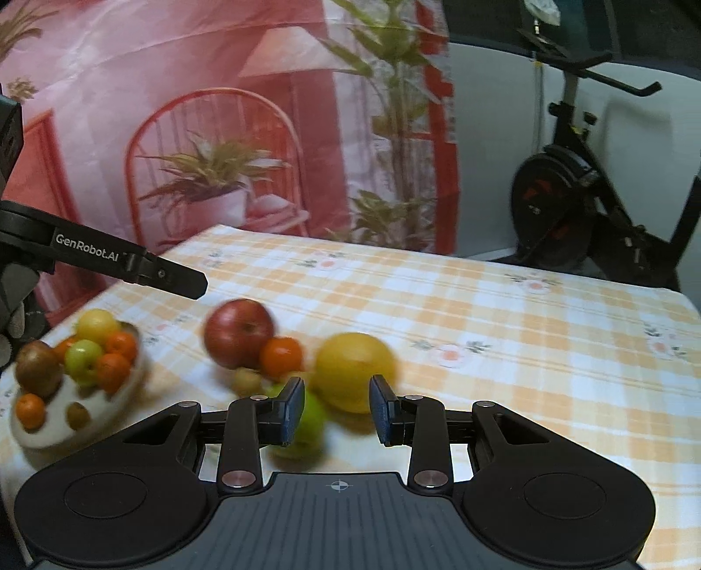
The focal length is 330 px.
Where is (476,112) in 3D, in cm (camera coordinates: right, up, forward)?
(58.8, 81.3, 110.5)

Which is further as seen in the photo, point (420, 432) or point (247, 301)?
point (247, 301)

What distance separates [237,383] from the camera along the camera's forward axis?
239 millimetres

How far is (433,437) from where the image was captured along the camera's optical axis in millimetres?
74

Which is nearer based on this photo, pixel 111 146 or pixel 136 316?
pixel 136 316

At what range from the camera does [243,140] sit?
637 millimetres

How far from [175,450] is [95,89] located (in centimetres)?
76.6

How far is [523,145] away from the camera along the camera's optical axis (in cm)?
119.1

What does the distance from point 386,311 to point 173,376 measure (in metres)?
0.22

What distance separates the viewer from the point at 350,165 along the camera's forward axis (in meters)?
0.77

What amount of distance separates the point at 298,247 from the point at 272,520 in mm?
471

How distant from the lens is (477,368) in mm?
242

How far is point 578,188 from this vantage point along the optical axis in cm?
81.9

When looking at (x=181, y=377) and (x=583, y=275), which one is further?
(x=583, y=275)

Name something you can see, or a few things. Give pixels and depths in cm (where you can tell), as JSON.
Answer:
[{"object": "white bowl", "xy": [57, 431]}, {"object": "yellow citrus", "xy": [355, 371], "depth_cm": 19.6}]

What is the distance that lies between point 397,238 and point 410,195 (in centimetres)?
13.2

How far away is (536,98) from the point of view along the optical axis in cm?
107.7

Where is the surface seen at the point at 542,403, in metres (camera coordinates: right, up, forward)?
(0.152, -0.071, 0.198)
